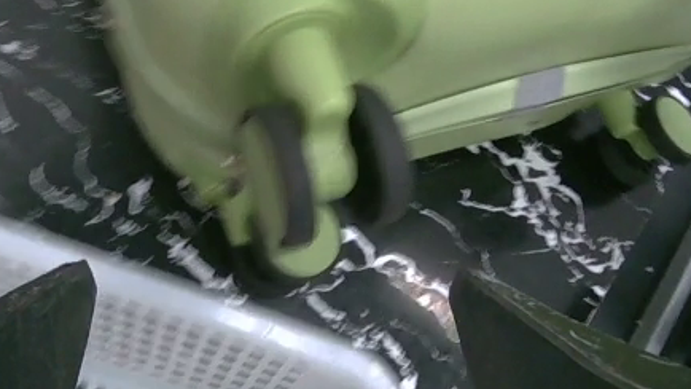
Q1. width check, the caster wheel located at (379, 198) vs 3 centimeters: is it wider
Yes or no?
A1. No

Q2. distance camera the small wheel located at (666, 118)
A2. About 43.2 centimeters

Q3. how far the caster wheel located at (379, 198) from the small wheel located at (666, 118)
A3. About 31.9 centimeters

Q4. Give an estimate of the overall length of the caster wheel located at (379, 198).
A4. About 4.6 centimeters

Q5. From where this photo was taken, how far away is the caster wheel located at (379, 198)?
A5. About 22.2 centimeters

